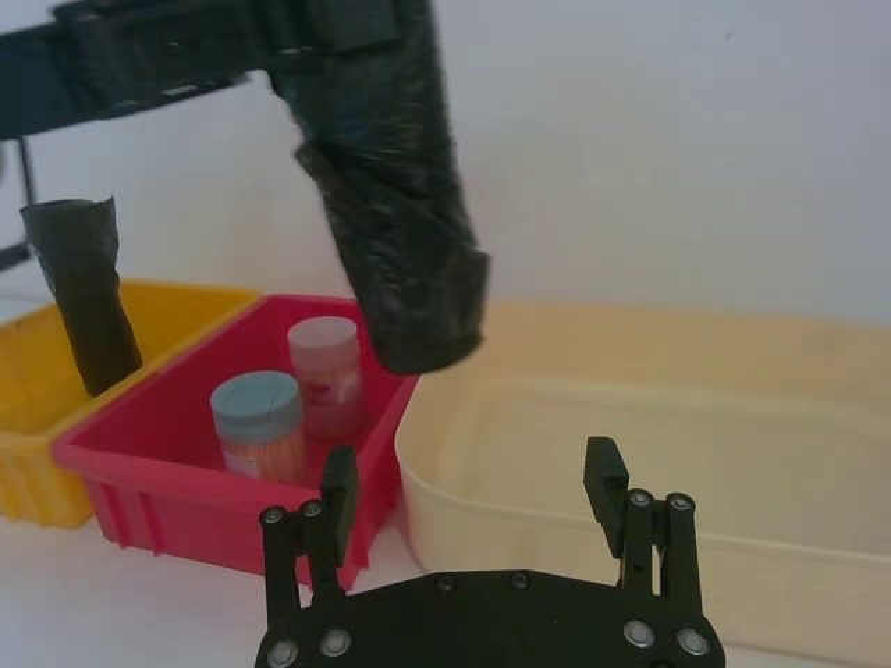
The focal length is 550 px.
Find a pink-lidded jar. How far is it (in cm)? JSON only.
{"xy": [323, 341], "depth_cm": 38.5}
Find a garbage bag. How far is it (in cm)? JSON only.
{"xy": [73, 233], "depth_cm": 40.7}
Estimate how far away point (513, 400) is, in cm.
46.9
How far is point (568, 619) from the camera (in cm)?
10.2
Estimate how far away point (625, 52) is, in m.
0.43
